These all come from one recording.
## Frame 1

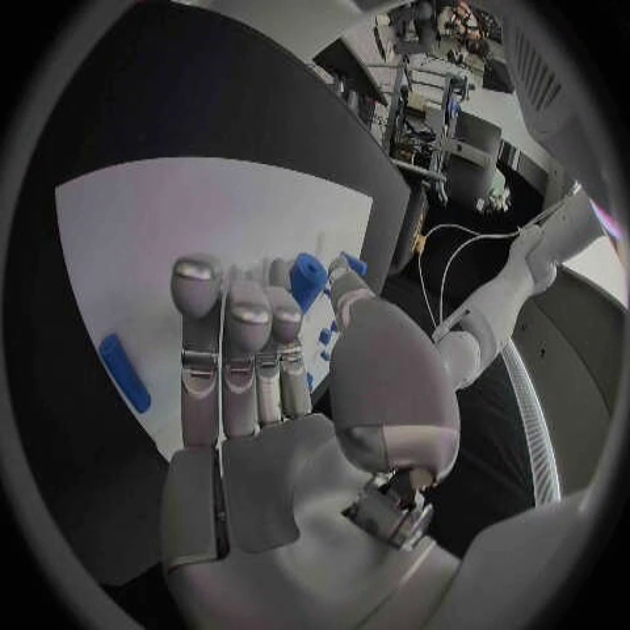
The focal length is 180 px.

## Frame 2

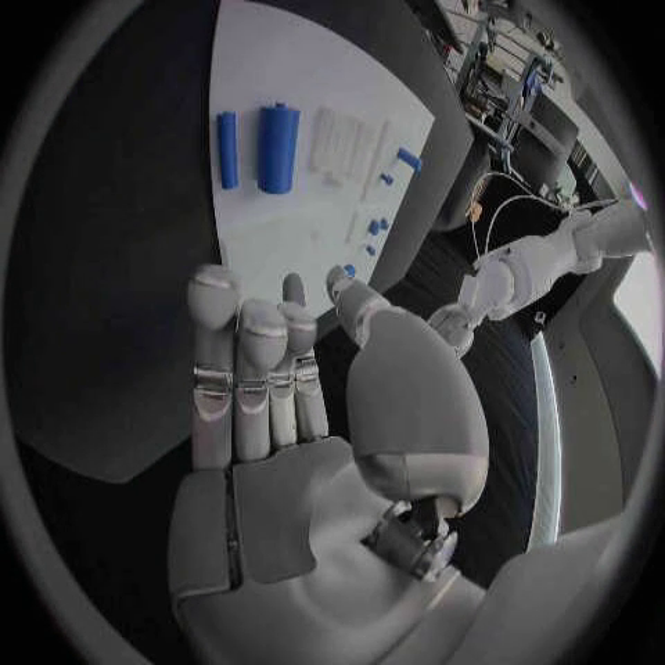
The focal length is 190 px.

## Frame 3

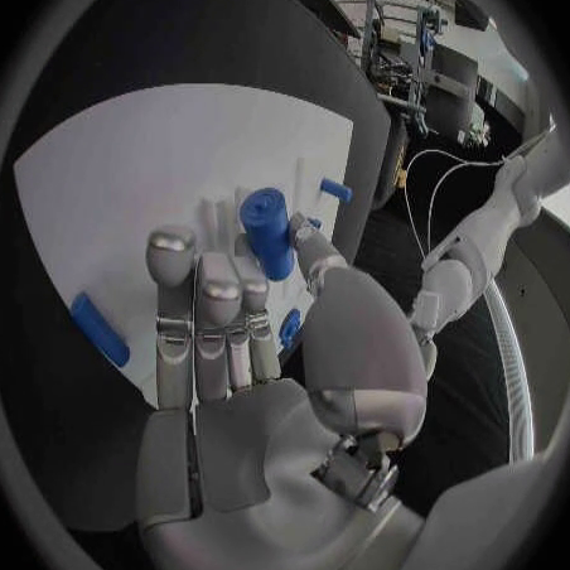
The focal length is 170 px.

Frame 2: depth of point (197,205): 12 cm
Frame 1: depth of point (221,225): 11 cm
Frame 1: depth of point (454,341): 25 cm
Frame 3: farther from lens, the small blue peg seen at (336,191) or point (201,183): The small blue peg seen at (336,191)
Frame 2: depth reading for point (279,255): 23 cm
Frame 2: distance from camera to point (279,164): 12 cm
